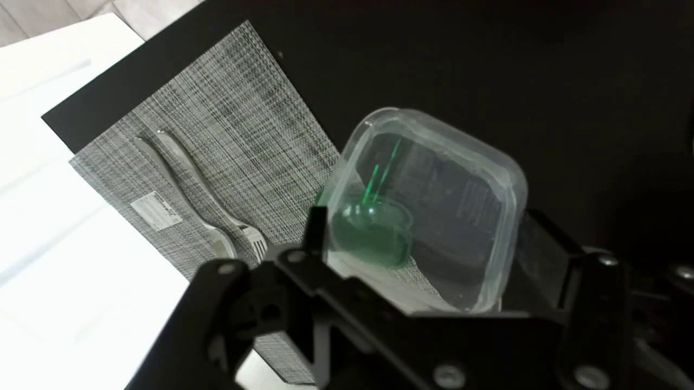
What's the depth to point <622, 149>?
24.6cm
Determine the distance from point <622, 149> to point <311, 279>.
23.2cm
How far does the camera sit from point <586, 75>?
22.7cm
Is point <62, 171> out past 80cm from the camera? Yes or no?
yes
